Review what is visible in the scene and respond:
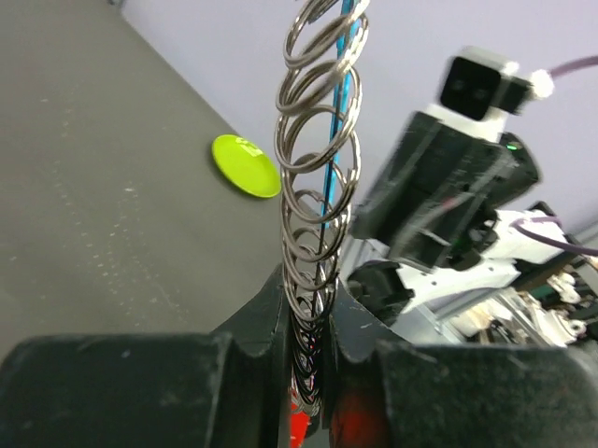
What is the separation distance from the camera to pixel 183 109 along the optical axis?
69.0 centimetres

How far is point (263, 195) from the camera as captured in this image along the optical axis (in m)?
0.673

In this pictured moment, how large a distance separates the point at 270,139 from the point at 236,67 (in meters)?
0.164

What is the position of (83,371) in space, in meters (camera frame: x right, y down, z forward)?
(-0.020, 0.013, 0.032)

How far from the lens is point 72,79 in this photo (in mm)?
545

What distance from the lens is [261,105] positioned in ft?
2.576

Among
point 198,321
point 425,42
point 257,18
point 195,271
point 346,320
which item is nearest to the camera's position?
point 346,320

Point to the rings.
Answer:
(318, 149)

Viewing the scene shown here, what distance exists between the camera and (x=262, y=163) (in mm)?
740

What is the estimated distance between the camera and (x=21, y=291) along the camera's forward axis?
338 mm

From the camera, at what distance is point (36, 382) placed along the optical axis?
0.032 metres

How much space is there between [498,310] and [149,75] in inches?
36.78

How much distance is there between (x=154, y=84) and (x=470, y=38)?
1.863ft

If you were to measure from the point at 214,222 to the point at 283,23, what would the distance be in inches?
16.64

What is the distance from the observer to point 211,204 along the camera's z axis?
584 millimetres

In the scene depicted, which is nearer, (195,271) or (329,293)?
(329,293)

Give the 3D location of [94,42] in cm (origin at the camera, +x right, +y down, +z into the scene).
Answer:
(-36.9, -32.2, 63.6)

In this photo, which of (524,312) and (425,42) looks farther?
(524,312)
